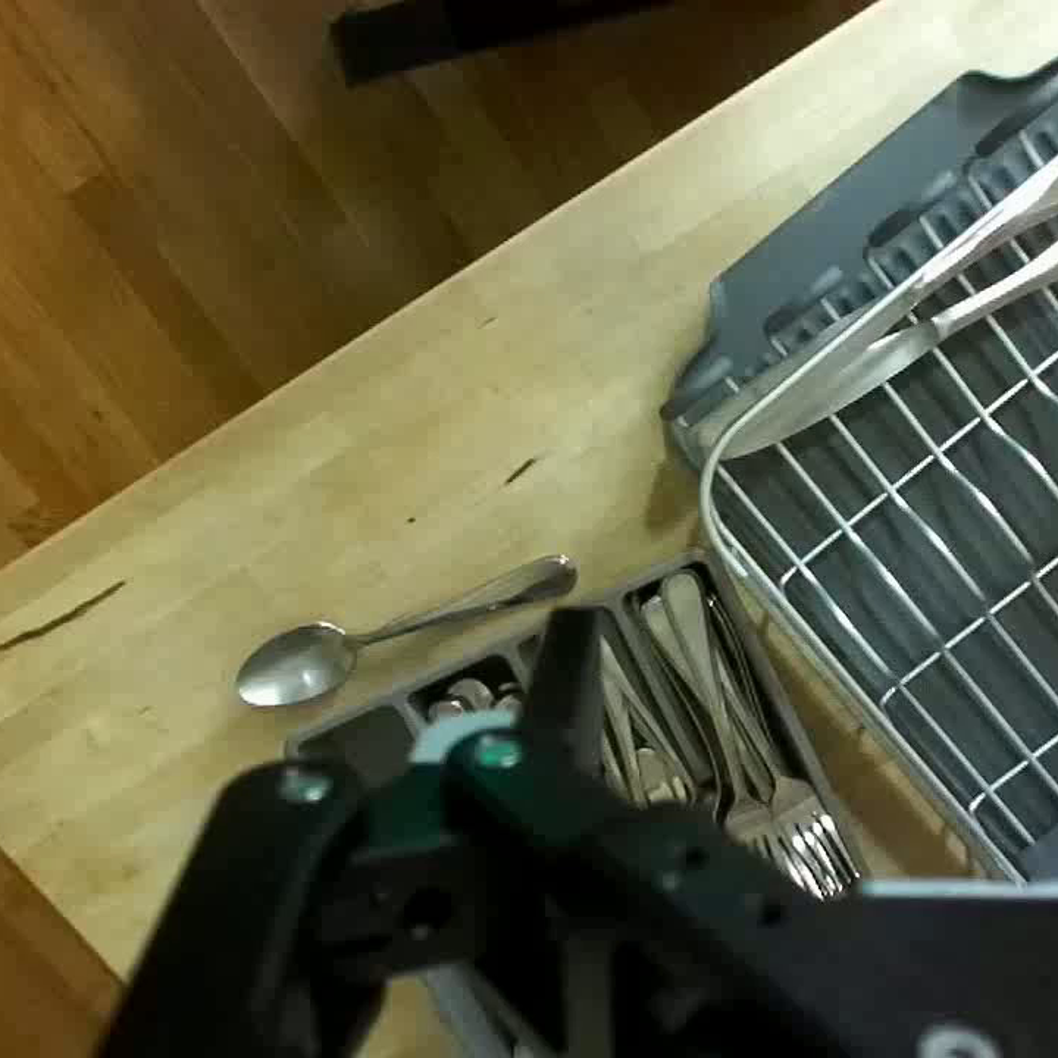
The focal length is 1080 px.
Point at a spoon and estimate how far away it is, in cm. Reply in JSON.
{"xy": [412, 626], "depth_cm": 60.9}
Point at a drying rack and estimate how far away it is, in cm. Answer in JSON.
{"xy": [1057, 588], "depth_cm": 58.9}
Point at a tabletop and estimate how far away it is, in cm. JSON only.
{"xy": [379, 470], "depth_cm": 59.1}
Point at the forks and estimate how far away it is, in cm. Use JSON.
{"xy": [794, 830], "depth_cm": 60.6}
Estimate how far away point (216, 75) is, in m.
1.34
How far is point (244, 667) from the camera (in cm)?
61.1
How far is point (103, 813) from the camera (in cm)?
63.0
